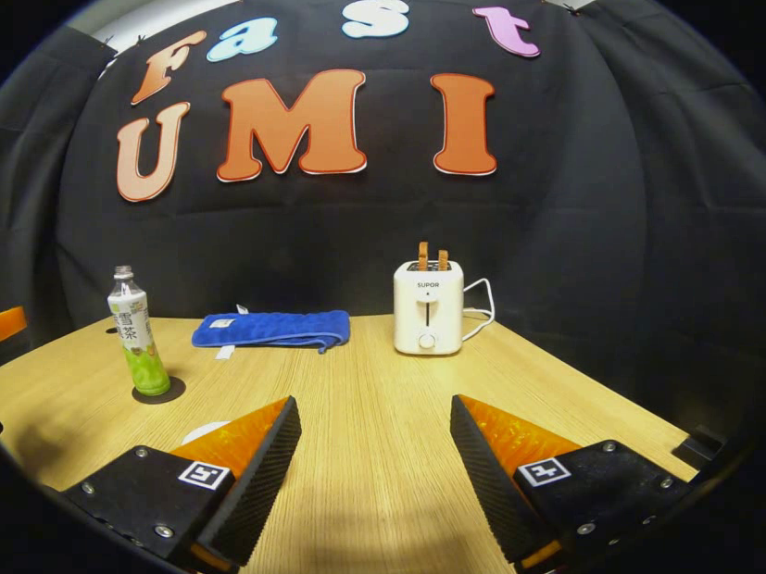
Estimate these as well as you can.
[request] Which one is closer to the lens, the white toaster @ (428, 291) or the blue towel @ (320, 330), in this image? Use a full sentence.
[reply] From the camera's viewpoint, the closer of the white toaster @ (428, 291) and the blue towel @ (320, 330) is the white toaster.
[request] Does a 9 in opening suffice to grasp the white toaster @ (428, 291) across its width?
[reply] yes
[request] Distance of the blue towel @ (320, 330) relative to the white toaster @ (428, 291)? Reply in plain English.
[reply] Straight-line distance, the white toaster @ (428, 291) to the blue towel @ (320, 330): 11.5 in.
